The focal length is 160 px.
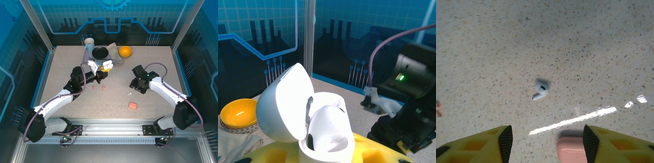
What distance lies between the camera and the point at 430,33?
572 mm

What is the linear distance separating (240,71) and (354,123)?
0.456 m

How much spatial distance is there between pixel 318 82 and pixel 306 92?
0.720 metres

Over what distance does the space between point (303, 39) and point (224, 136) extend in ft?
1.891

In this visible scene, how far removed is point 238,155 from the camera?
1.155ft

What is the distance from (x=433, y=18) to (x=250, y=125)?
2.243 feet

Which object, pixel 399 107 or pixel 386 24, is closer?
pixel 399 107

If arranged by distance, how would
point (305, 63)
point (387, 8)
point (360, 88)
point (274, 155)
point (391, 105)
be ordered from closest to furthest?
point (274, 155), point (391, 105), point (387, 8), point (360, 88), point (305, 63)

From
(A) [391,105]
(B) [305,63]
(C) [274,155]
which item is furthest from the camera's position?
(B) [305,63]

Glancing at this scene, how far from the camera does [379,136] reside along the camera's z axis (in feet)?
0.848

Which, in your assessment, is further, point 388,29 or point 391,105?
point 388,29

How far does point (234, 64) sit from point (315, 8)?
0.462m

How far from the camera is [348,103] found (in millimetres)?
657

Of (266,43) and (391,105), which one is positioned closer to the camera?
(391,105)

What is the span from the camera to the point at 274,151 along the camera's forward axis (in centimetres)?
6.5

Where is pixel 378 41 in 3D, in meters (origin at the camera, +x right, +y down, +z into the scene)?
(0.219, -0.170, 0.673)

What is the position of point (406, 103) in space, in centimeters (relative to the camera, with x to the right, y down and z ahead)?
(12.8, 3.5, 25.1)

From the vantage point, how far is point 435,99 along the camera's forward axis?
8.41 inches

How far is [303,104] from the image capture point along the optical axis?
6.6cm

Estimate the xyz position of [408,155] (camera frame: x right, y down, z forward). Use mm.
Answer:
(230, 210, 440)

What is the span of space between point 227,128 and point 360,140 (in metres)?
0.438

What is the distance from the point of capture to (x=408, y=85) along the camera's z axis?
19.5 cm

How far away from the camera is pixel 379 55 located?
691 mm
